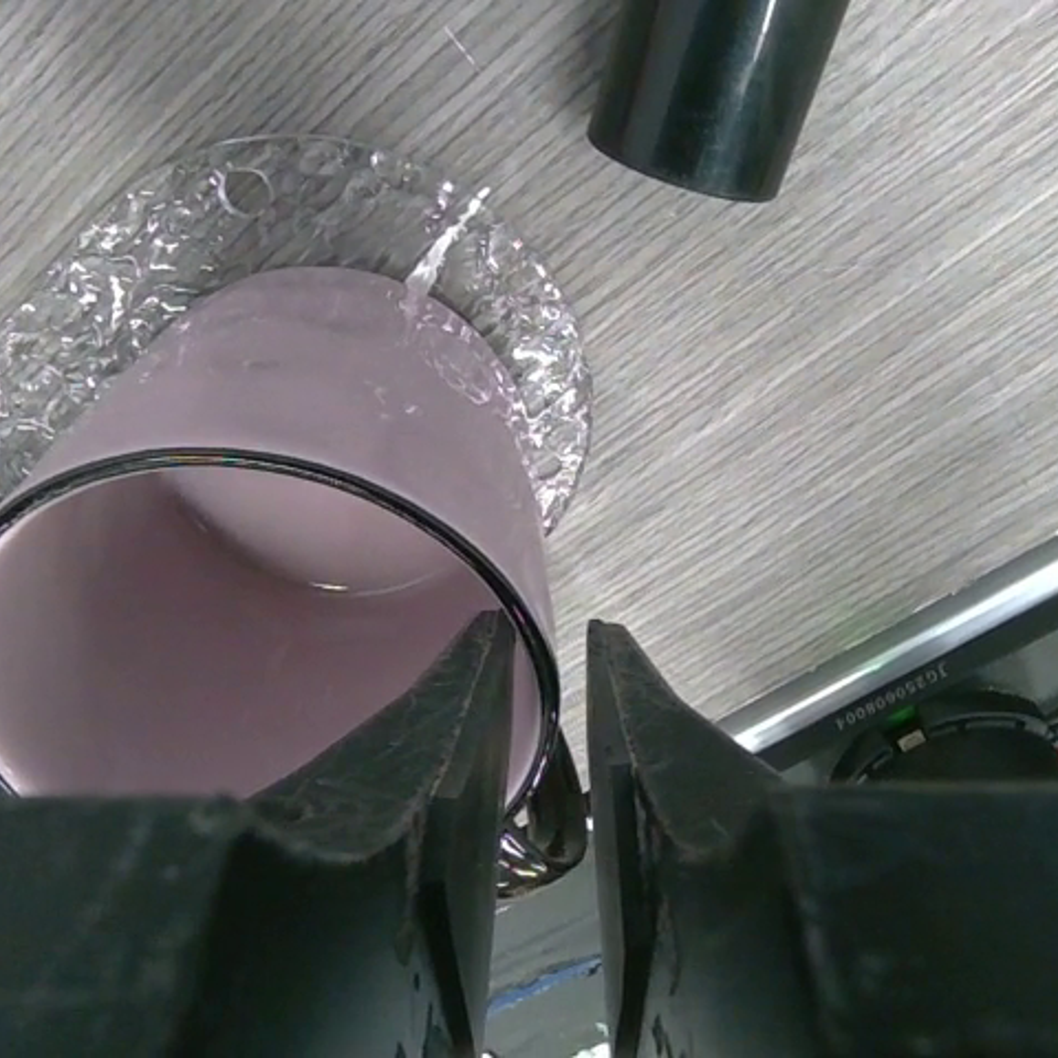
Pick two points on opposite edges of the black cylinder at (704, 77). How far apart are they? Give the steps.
Real size ~ 3.4 cm
Endpoints: (610, 52), (808, 106)
Size in the image = sqrt((808 - 610)**2 + (106 - 52)**2) = 205 px
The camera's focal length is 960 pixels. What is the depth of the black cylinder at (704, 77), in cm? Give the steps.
Depth = focal length * real size / size in the image = 960 * 3.4 / 205 = 15.9 cm
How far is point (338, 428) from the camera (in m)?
0.128
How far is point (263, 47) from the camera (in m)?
0.172
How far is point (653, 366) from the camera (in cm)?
21.1
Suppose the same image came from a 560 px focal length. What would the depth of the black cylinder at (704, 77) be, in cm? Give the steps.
Depth = focal length * real size / size in the image = 560 * 3.4 / 205 = 9.3 cm
